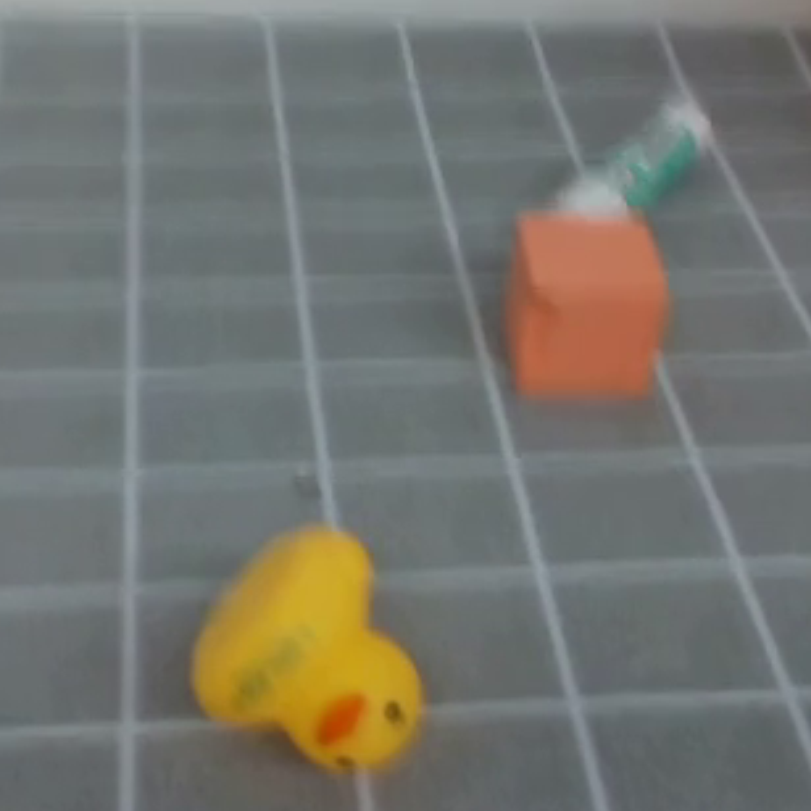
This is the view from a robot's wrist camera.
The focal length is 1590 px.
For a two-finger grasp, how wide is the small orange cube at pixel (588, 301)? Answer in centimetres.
approx. 4.5 centimetres
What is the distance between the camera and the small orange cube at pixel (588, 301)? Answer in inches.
approx. 16.7 inches
